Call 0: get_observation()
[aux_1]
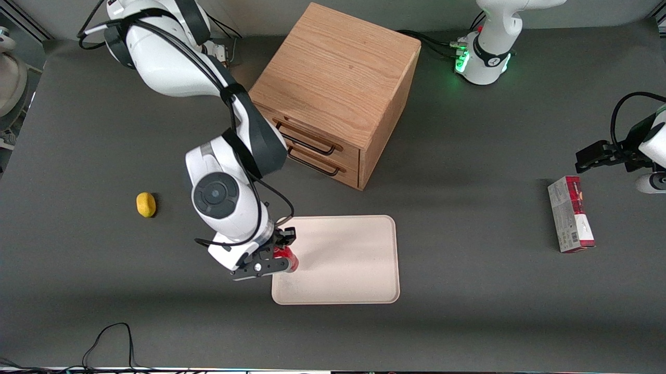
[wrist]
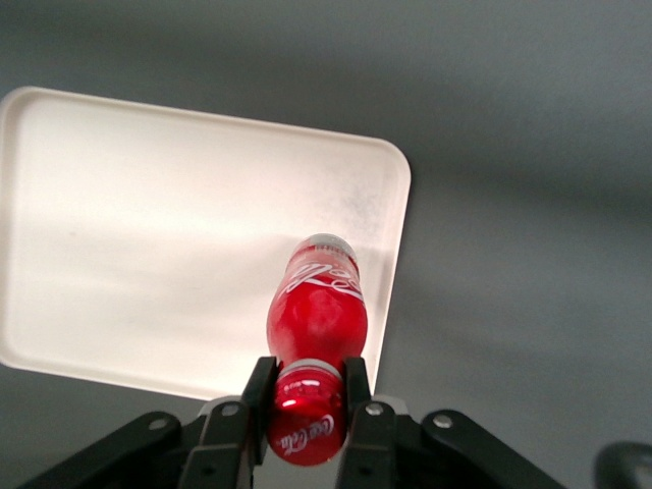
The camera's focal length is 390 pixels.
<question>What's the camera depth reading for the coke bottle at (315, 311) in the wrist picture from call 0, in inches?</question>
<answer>6.4 in or so.</answer>
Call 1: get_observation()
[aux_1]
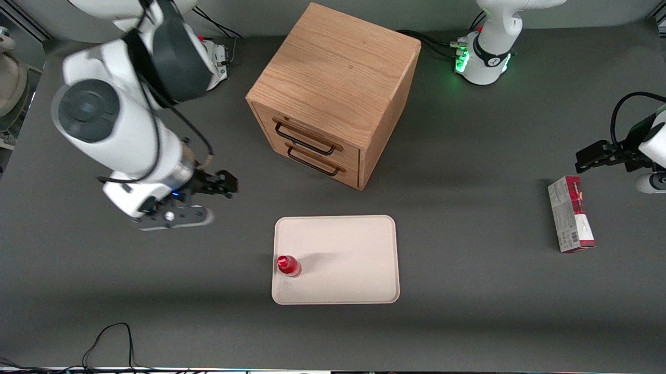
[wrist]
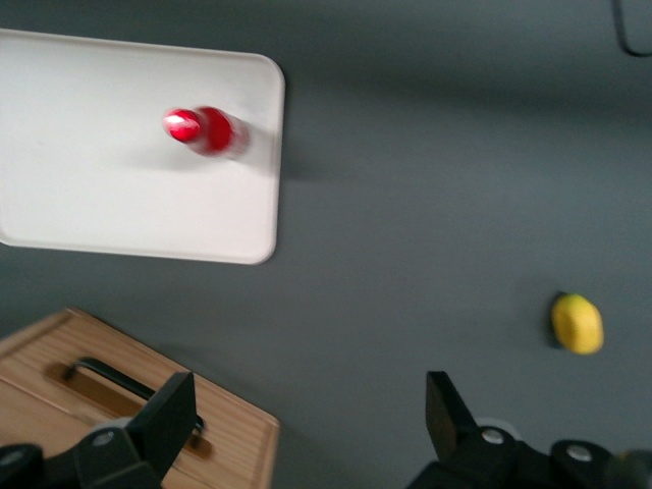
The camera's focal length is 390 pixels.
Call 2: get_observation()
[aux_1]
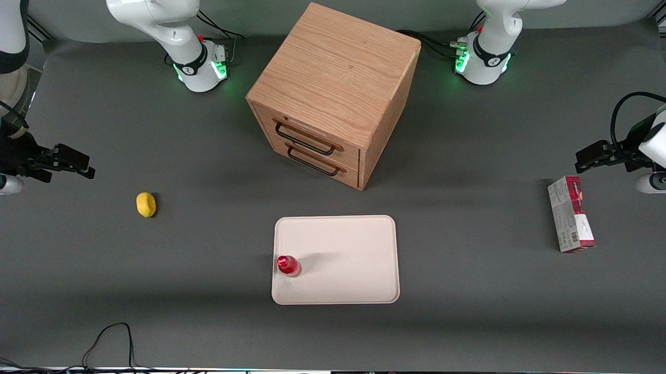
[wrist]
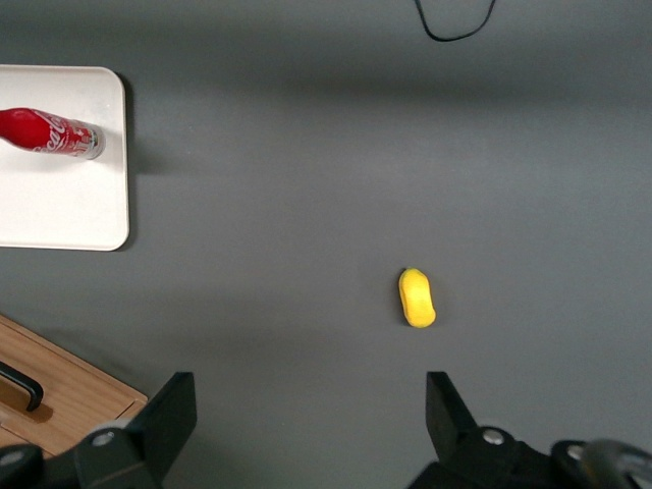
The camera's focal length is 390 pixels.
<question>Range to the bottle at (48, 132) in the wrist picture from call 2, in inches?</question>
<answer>Roughly 18.7 in from the viewpoint.</answer>
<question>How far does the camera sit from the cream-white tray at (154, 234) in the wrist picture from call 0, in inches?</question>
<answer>Estimated at 14.7 in.</answer>
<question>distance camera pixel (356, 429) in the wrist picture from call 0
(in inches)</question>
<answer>Around 3.9 in.</answer>
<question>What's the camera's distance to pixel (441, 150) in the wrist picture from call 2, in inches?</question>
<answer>Pixel (441, 150) in the wrist picture from call 2 sits about 22.3 in away.</answer>
